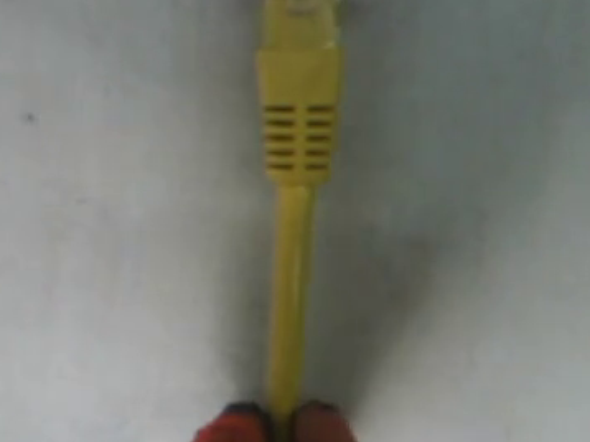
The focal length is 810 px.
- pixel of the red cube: Not in frame.
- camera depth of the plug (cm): 11.2
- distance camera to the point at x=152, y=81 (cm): 12.2
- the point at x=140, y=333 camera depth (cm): 12.8
